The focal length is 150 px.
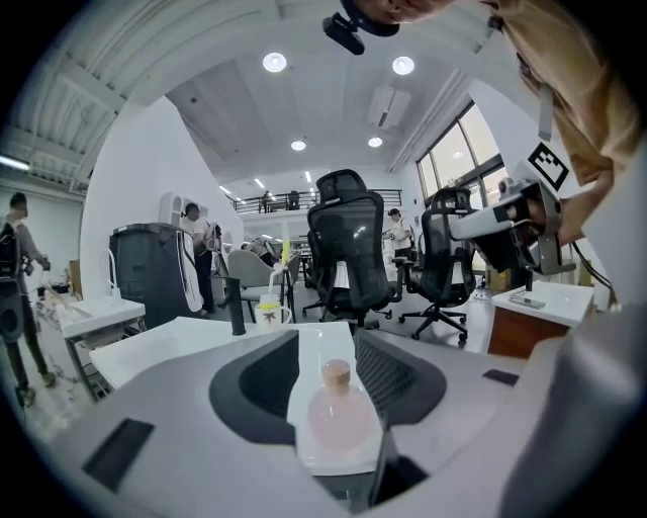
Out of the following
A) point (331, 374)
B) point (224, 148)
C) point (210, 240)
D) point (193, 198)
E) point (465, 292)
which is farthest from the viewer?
point (224, 148)

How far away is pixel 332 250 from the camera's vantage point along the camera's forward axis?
0.96 metres

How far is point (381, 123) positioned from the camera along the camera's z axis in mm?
3528

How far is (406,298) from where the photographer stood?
2.11 m

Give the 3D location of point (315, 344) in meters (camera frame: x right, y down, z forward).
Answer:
(-0.028, 0.226, 0.366)

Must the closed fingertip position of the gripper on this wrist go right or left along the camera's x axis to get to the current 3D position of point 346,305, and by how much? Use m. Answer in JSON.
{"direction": "right", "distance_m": 0.104}

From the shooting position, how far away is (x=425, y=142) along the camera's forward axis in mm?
3810

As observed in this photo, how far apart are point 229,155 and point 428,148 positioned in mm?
7191

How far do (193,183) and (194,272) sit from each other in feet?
6.64

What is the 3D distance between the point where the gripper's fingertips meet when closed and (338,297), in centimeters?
79.5

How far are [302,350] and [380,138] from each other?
6252 mm

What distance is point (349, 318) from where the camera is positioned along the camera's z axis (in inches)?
34.27

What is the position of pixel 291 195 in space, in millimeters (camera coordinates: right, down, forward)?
(-1381, -2442, 5685)

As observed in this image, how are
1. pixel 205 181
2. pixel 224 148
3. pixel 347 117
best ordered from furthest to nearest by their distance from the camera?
pixel 224 148 > pixel 347 117 > pixel 205 181

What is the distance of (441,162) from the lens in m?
3.70

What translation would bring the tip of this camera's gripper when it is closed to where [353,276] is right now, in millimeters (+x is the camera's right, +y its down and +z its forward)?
(141, 53, 738)

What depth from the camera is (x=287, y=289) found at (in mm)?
1295

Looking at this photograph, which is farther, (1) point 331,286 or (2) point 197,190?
(2) point 197,190

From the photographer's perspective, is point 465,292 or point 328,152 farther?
point 328,152

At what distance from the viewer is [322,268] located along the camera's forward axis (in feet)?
3.40

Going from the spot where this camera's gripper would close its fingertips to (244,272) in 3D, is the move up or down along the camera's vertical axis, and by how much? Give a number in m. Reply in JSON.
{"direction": "down", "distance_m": 0.055}

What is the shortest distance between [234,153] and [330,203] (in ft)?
20.36

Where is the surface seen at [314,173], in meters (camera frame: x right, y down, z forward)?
(-0.484, -3.435, 5.751)

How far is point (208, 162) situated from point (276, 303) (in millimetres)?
7056

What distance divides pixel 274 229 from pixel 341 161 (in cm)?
377.1

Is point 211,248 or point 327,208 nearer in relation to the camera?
point 327,208

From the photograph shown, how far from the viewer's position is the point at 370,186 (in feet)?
18.70
